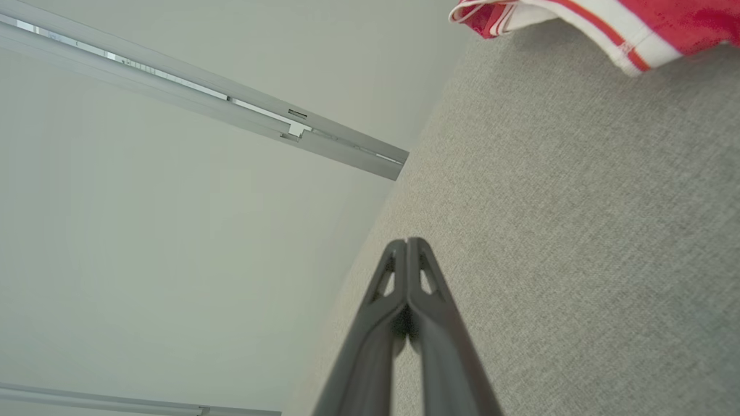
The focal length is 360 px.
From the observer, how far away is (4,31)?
0.545 metres

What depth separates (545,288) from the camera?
17.4 cm

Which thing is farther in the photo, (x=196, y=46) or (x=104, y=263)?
(x=104, y=263)

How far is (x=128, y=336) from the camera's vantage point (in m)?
0.881

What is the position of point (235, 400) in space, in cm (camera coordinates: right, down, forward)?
(-39.9, 57.4, 105.8)

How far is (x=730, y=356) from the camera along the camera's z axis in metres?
0.102

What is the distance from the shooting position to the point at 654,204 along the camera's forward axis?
13.7cm

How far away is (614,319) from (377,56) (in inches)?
22.54

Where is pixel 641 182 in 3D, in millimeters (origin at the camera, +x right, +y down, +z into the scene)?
(117, -11, 144)

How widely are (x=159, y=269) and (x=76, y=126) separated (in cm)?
32.2

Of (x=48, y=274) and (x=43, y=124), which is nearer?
(x=43, y=124)

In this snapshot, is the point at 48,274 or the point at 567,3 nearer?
the point at 567,3

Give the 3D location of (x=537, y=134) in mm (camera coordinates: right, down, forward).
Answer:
(102, -45, 211)

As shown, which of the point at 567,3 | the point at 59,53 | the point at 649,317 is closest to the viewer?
the point at 649,317

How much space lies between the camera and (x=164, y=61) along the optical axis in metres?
0.591

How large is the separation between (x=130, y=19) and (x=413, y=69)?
1.468 feet

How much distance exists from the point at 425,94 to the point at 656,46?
1.808 ft

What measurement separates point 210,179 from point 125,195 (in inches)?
6.45

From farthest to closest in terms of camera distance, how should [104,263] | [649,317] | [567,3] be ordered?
[104,263]
[567,3]
[649,317]

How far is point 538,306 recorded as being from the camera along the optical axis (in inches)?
6.85

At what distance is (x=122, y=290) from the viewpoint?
2.653ft

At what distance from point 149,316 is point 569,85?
3.174 feet

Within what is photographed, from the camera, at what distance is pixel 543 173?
19.7 centimetres
